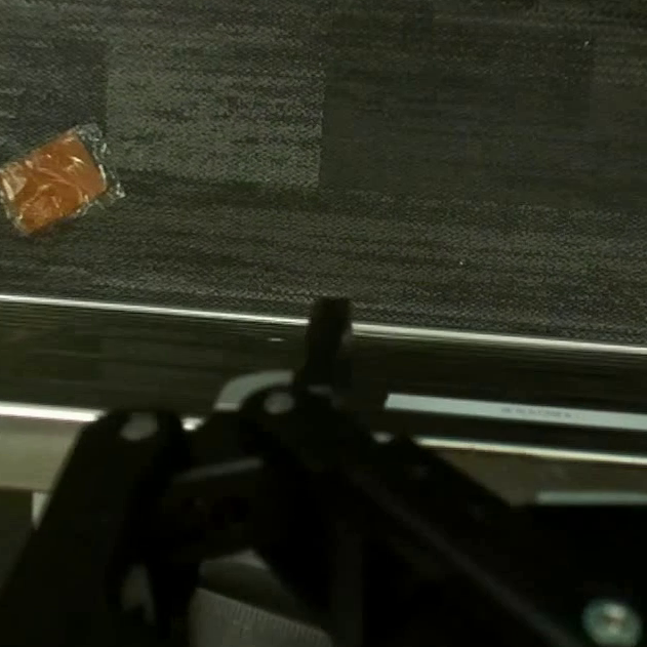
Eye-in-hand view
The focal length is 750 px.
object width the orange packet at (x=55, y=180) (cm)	11.0
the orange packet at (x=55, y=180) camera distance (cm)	102.7
